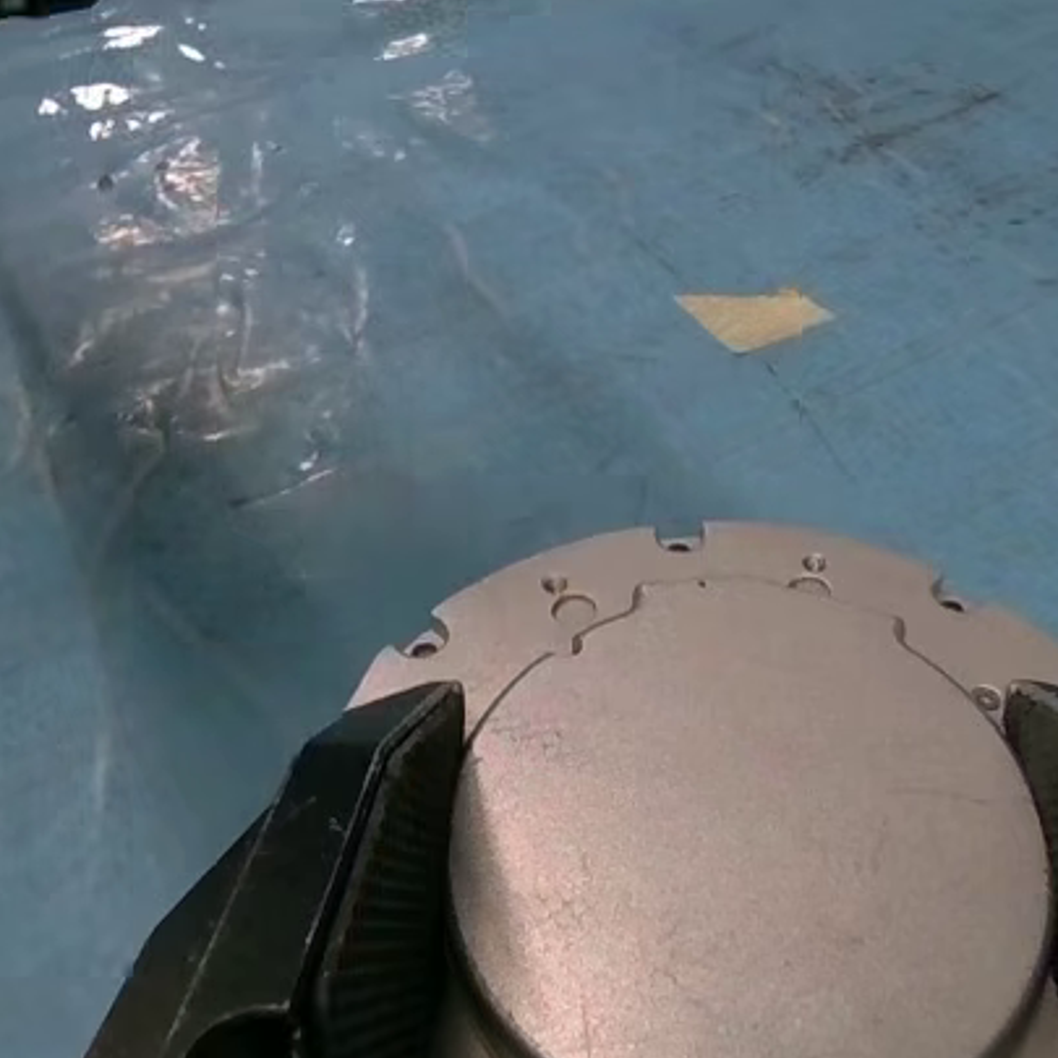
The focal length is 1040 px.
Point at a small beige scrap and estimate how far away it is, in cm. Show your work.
Location: (748, 325)
Endpoints: (700, 324), (830, 315)
Size in pixels = sqrt((830 - 700)^2 + (324 - 315)^2) = 130 px
Physical size: about 2.9 cm
Depth = focal length * physical size / size in pixels = 1040 * 2.9 / 130 = 23.2 cm
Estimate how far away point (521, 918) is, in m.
0.085
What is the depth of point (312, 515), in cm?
20.0
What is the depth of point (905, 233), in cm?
24.6
